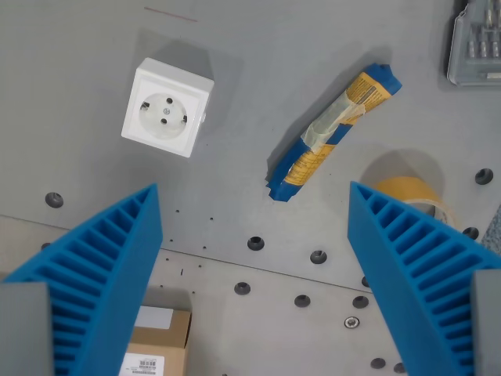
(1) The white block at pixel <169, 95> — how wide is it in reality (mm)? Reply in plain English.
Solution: It measures about 63 millimetres.
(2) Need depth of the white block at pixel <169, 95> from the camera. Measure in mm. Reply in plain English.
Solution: Maybe 393 millimetres.
